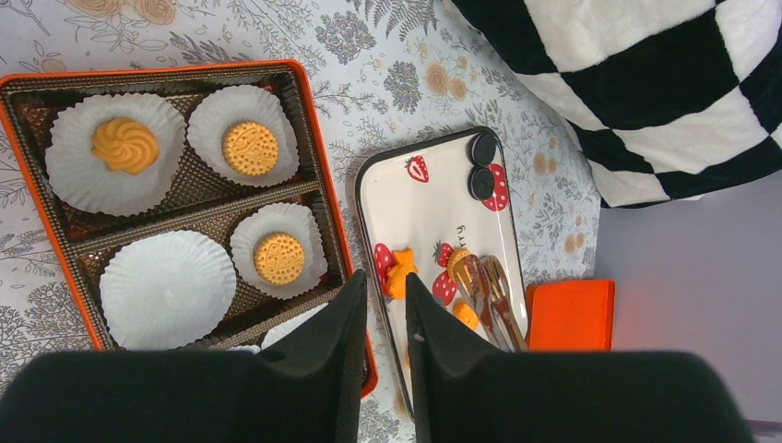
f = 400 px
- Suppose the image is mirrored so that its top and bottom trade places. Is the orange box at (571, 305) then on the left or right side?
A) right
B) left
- A
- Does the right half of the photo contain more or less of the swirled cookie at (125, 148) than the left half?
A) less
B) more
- A
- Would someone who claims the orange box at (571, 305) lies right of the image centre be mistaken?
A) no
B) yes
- A
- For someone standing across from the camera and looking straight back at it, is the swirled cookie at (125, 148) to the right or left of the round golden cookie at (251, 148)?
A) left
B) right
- B
